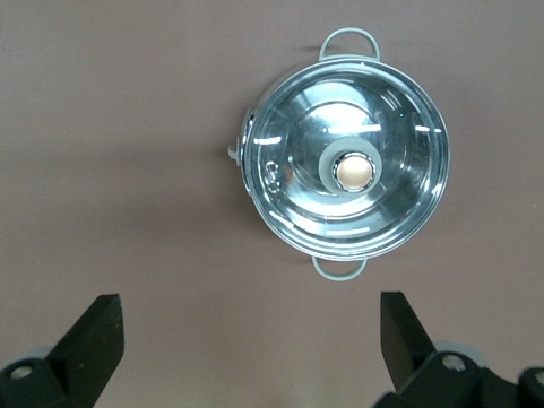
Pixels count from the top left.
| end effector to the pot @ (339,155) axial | 30.5 centimetres |
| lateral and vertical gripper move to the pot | Right: 7.6 centimetres, up: 0.9 centimetres |
